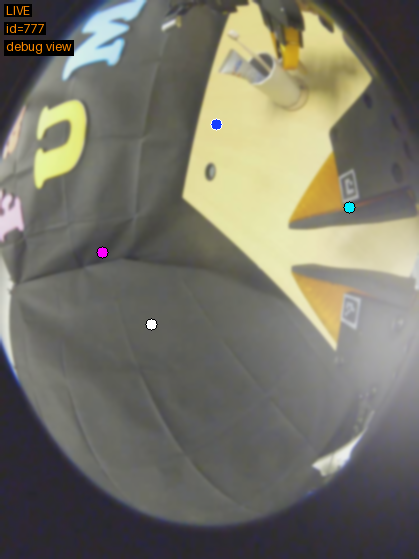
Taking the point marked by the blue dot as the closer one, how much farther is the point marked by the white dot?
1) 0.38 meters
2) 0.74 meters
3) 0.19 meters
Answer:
1
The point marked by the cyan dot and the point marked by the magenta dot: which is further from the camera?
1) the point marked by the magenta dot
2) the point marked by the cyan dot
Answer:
1
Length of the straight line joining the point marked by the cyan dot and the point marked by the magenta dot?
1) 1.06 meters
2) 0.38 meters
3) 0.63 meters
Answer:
1
